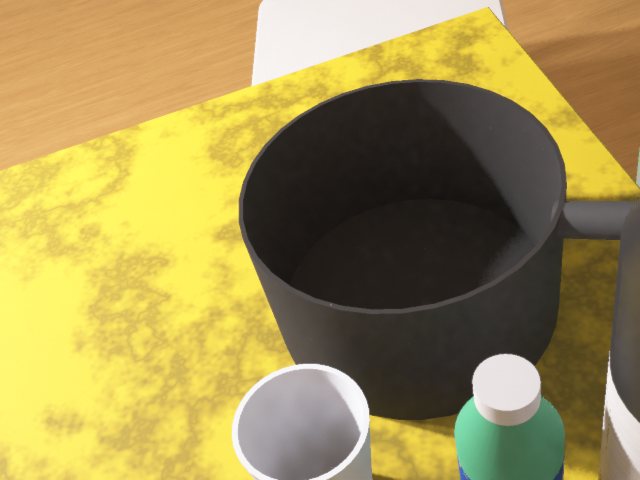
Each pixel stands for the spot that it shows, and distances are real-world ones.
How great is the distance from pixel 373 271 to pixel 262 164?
121 mm

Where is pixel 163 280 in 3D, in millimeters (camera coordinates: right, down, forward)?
(-120, 31, 690)

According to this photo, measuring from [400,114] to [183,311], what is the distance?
0.214 metres

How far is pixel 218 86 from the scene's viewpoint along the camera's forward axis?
2.321m

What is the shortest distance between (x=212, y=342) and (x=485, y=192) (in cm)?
22.6

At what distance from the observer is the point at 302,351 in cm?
56.7

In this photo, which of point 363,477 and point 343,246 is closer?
point 363,477

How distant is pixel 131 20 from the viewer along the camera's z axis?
8.569 feet

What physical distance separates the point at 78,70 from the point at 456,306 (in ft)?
7.196

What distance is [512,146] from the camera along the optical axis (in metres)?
0.605

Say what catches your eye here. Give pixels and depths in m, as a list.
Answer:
- pot (414, 237): 0.668 m

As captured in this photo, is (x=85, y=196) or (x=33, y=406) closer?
(x=33, y=406)

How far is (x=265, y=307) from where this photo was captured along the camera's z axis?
65.4 centimetres

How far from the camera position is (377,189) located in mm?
683

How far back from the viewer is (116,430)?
1.987ft

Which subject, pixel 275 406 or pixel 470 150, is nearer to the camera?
pixel 275 406

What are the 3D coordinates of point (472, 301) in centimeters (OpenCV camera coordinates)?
(8.2, 3.3, 48.6)

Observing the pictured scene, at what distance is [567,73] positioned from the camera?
2107 millimetres
